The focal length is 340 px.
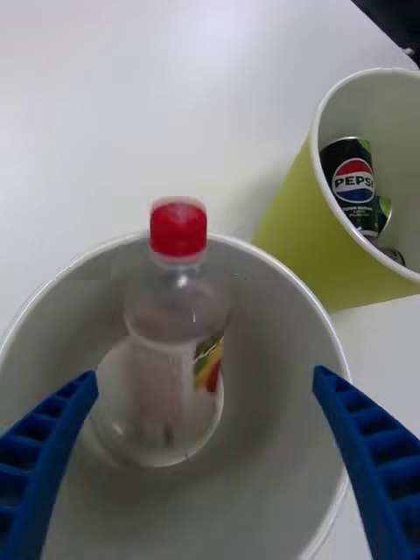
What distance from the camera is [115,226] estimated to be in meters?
0.43

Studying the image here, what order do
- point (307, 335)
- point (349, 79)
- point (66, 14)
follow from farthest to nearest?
point (66, 14), point (349, 79), point (307, 335)

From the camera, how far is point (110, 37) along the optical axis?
0.52 meters

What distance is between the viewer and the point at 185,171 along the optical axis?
0.47 m

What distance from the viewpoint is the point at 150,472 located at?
30.9cm

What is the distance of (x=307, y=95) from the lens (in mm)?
558

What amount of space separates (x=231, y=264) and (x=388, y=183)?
0.27 meters

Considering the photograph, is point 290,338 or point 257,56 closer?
point 290,338

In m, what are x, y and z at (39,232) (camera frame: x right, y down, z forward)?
(-0.204, -0.060, 0.413)

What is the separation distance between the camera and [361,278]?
11.22 inches

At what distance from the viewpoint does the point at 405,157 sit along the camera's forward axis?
0.38 metres

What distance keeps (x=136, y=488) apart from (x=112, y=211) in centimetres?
31.2

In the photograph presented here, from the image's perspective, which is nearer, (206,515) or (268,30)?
(206,515)

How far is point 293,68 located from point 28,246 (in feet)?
1.65

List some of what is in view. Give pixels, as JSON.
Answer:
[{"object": "bottle", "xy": [174, 341]}]

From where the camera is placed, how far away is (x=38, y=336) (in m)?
0.21

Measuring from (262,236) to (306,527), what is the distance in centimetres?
29.9

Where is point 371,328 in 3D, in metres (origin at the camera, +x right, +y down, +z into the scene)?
(0.227, 0.065, 0.478)
